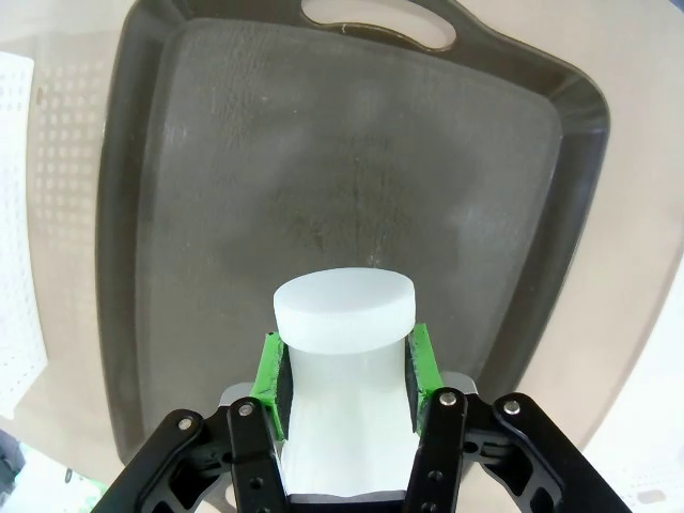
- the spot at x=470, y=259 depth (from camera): 23 cm
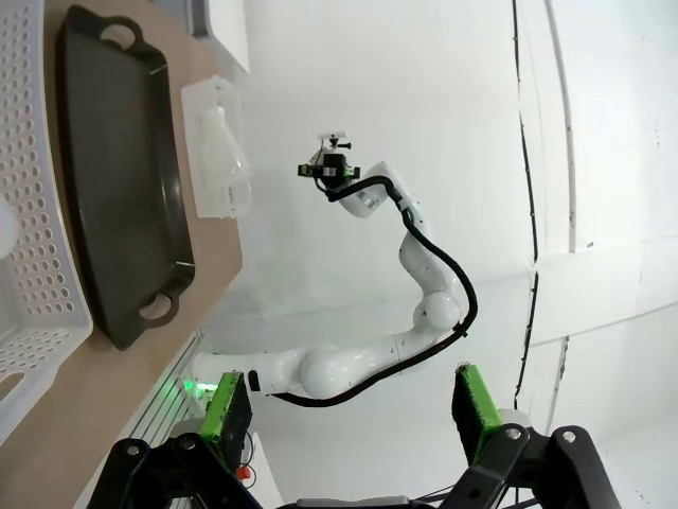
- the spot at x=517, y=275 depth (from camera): 166 cm
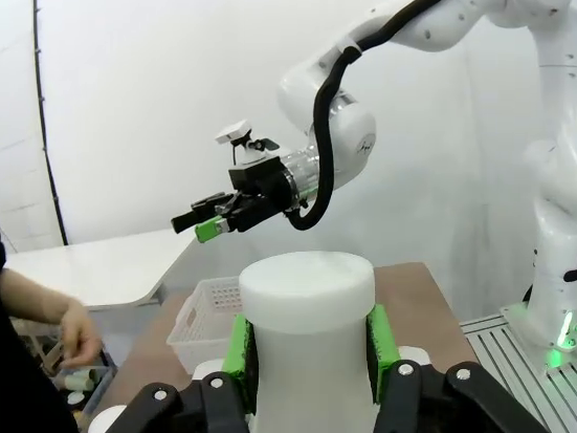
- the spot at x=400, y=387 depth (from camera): 10 cm
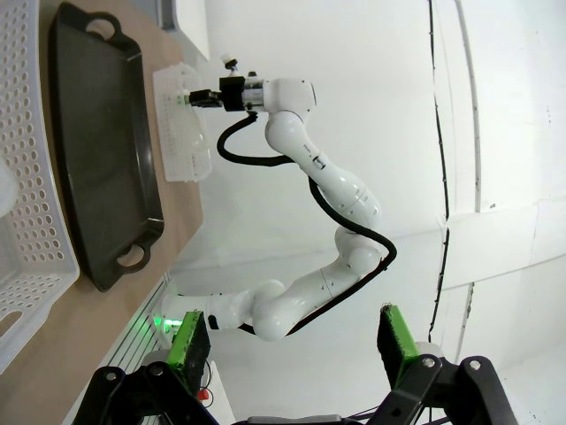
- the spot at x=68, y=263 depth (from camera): 25 cm
